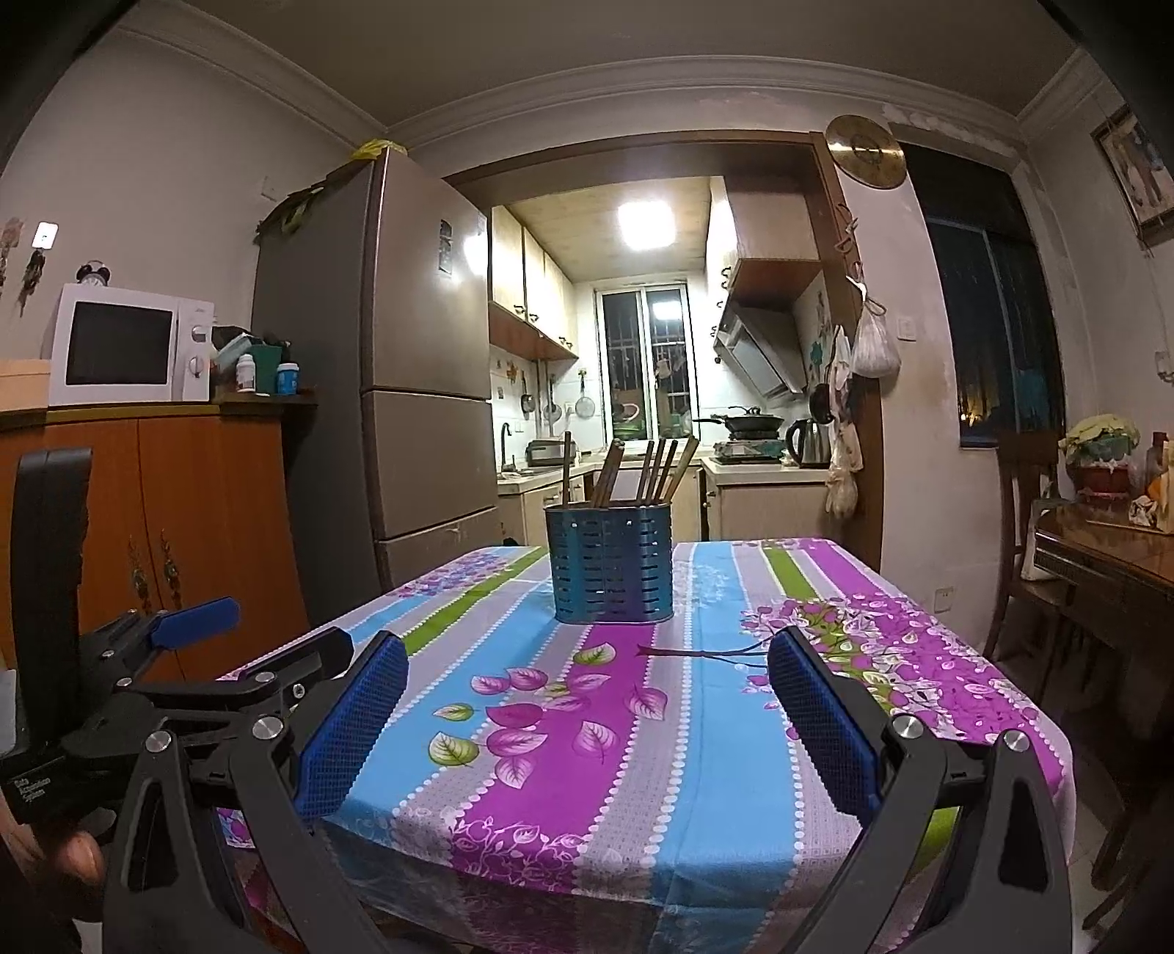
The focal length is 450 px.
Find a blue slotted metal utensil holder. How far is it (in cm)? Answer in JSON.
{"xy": [610, 561], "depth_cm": 51.4}
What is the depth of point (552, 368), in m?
3.642
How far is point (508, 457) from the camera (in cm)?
299.8
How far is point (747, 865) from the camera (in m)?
0.162
